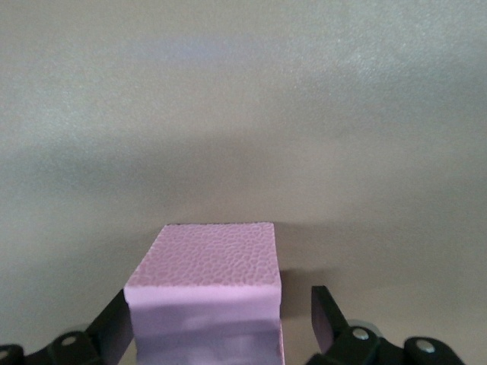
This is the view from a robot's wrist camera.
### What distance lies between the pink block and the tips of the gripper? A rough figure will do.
I'd put it at 6cm.

